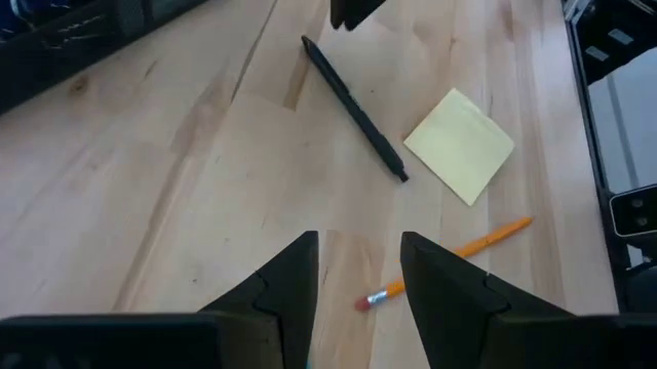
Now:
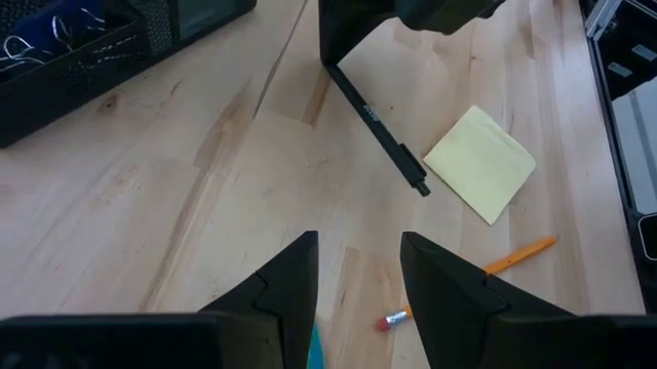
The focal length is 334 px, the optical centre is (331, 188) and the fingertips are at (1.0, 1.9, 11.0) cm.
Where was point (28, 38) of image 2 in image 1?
out of view
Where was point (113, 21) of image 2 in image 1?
out of view
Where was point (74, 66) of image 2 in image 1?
[37, 45]
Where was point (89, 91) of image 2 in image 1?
[57, 73]
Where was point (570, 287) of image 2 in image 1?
[544, 266]
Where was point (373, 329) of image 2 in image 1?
[354, 309]
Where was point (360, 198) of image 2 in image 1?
[341, 182]
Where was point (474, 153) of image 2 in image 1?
[454, 135]
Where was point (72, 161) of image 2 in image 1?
[42, 145]
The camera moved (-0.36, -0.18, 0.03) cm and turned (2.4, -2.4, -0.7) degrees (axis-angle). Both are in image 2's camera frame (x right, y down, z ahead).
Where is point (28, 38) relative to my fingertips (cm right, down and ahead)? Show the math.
Same point in image 1: out of view, so can't triangulate
Estimated depth ≈ 18.5 cm
Right of the camera ≈ -17.0 cm
Down from the camera ≈ -8.4 cm
Offset = (right, down, depth) − fingertips = (-17.0, -8.4, 18.5) − (1.0, 1.9, 11.0) = (-18.0, -10.3, 7.5) cm
Between the fingers? no
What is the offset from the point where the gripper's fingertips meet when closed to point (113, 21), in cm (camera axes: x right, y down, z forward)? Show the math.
Same point in image 1: out of view, so can't triangulate
Estimated depth ≈ 20.0 cm
Right of the camera ≈ -13.3 cm
Down from the camera ≈ -10.2 cm
Offset = (right, down, depth) − fingertips = (-13.3, -10.2, 20.0) − (1.0, 1.9, 11.0) = (-14.3, -12.1, 9.0) cm
Between the fingers? no
